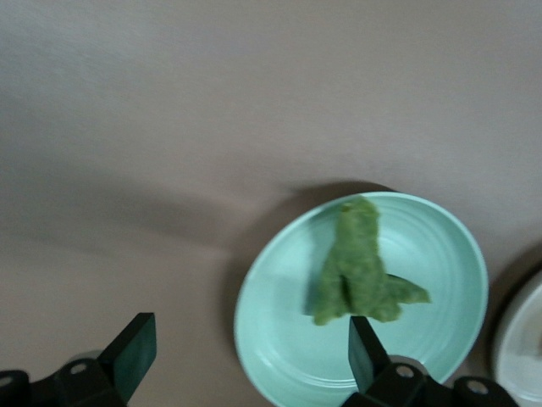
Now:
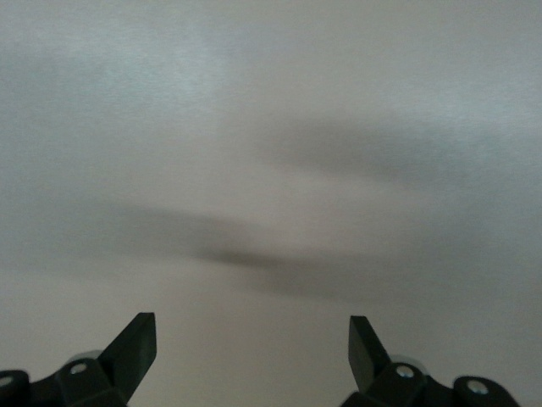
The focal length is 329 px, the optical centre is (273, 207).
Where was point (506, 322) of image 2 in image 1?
[162, 281]
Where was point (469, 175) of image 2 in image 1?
[107, 116]
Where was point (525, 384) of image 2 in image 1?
[188, 348]
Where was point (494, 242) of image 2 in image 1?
[140, 193]
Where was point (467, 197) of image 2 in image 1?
[107, 140]
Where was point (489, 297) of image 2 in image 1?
[142, 251]
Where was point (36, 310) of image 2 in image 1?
out of view
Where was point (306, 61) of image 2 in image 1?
out of view
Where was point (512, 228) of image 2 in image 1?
[158, 180]
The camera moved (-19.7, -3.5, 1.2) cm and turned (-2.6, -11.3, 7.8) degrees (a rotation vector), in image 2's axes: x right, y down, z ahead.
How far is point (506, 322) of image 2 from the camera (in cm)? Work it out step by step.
Match in image 1: (162, 281)
Lens distortion: small
Corrected for the turn = (162, 281) rotated by (2.6, 11.3, -7.8) degrees = (240, 272)
Disparity in x = 240 - 506 = -266 px
Pixels from centre = 240 - 273 = -33 px
Depth = (focal length · move right - pixels from centre · move ahead) / disparity = (329 · (-19.7) - (-33) · 1.2) / (-266) = (-6481.3 - (-39.6)) / (-266) = -6441.7 / (-266) = 24.2 cm
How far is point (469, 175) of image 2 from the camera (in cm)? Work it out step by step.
Match in image 1: (107, 116)
Lens distortion: small
Corrected for the turn = (107, 116) rotated by (2.6, 11.3, -7.8) degrees = (170, 125)
Disparity in x = 170 - 469 = -299 px
Pixels from centre = 170 - 273 = -103 px
Depth = (focal length · move right - pixels from centre · move ahead) / disparity = (329 · (-19.7) - (-103) · 1.2) / (-299) = (-6481.3 - (-123.6)) / (-299) = -6357.7 / (-299) = 21.3 cm
